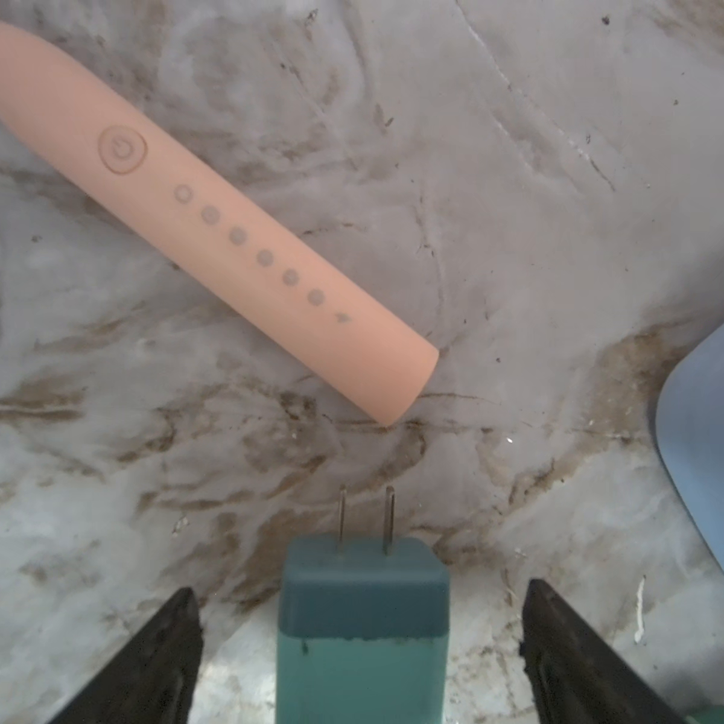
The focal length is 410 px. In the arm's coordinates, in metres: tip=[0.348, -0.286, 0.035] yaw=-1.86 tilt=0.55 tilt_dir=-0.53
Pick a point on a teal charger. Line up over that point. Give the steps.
Teal charger: at (364, 614)
Spot straight below the gripper: (355, 606)
Gap right in the image ≈ 0.002 m
Gap up in the image ≈ -0.003 m
Image right, in the arm's axes = (cos(yaw), sin(yaw)) = (cos(-1.86), sin(-1.86)) = (-0.285, -0.958)
Image up, in the arm's axes = (-sin(yaw), cos(yaw)) = (0.958, -0.285)
Move = gap right × image right + gap up × image up = 0.002 × (-0.285, -0.958) + (-0.003) × (0.958, -0.285) = (-0.003, -0.001) m
Goal = tip + move = (0.348, -0.286) + (-0.003, -0.001) = (0.345, -0.287) m
Length of the move = √((-0.003)² + (-0.001)²) = 0.003 m
Lined up to begin with (within 0.02 m)? 0.003 < 0.02, so yes
